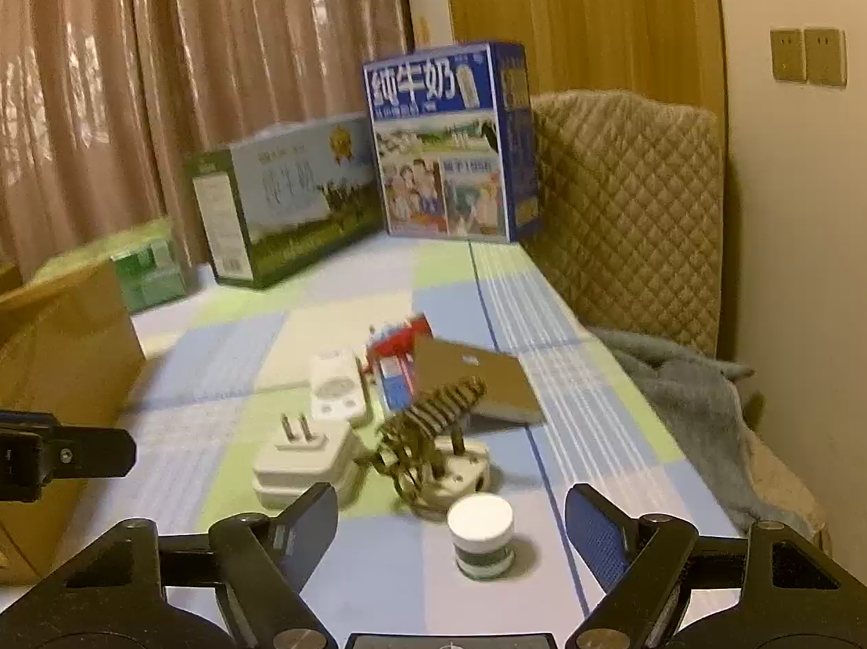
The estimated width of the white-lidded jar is 2.8 cm.
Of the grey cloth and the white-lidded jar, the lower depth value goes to the white-lidded jar.
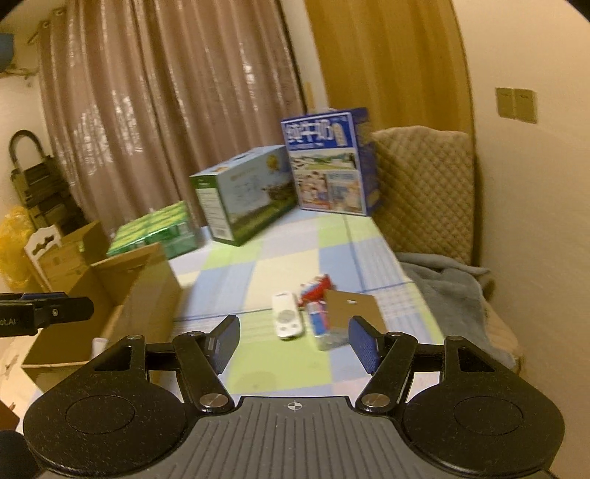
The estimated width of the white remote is 4.3 cm.
